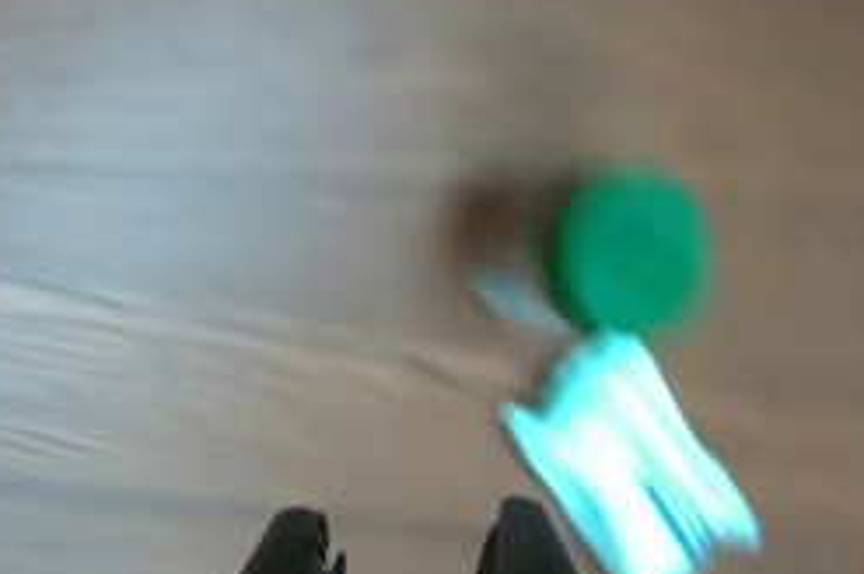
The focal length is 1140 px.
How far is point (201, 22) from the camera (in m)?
0.447
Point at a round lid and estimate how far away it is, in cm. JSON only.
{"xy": [631, 246], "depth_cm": 42.5}
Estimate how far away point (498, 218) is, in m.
0.500
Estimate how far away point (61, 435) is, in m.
0.421
